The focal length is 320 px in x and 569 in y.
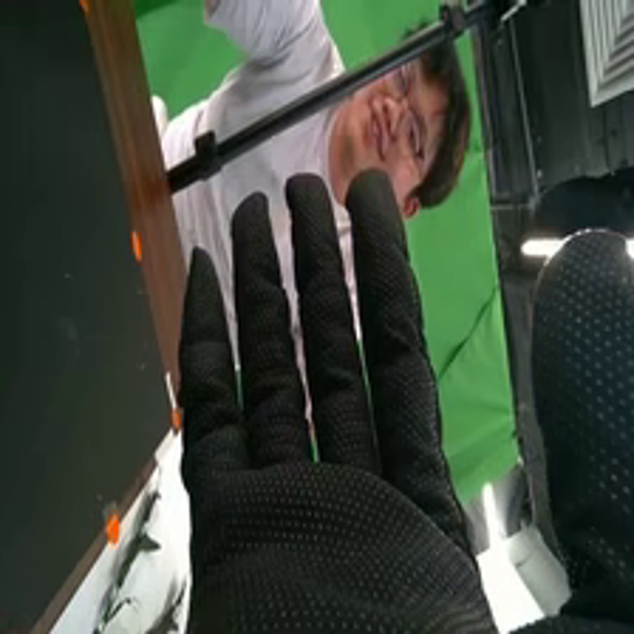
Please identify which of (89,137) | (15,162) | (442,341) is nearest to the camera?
(15,162)

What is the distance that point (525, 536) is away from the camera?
10.584 feet

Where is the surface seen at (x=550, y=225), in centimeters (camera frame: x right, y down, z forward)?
(143.8, -31.7, 198.1)

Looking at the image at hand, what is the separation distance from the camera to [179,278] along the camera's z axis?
41.4 centimetres

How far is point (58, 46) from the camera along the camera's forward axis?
0.851ft

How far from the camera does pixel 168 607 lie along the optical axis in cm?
27.0

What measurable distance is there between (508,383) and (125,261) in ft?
4.760

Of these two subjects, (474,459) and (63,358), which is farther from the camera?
(474,459)

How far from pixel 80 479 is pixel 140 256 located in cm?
15.5

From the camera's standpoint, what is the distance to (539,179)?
6.491 ft

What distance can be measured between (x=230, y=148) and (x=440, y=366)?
44.19 inches

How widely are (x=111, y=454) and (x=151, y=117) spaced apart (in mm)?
280

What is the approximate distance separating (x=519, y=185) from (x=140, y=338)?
240.2 cm

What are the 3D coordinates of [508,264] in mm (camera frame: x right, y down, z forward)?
(1379, -208, 2337)

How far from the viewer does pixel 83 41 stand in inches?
11.57

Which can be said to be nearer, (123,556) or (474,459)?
(123,556)

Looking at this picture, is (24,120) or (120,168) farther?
(120,168)

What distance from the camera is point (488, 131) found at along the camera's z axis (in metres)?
2.227

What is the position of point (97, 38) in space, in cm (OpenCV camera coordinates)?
(-22.5, -15.7, 32.0)

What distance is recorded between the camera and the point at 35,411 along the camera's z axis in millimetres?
185

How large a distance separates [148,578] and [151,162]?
0.275 meters

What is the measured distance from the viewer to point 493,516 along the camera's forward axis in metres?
3.189

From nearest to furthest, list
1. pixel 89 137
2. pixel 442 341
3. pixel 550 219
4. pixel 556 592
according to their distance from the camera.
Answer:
pixel 89 137 < pixel 442 341 < pixel 550 219 < pixel 556 592
